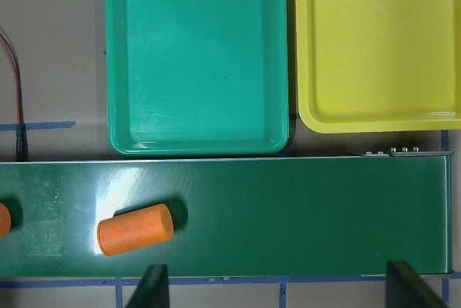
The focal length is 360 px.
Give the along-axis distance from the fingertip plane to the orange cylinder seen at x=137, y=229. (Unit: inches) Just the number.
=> 10.7
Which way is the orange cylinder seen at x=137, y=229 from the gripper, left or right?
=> left
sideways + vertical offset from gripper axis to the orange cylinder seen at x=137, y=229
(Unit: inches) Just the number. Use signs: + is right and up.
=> -5.8, -3.2
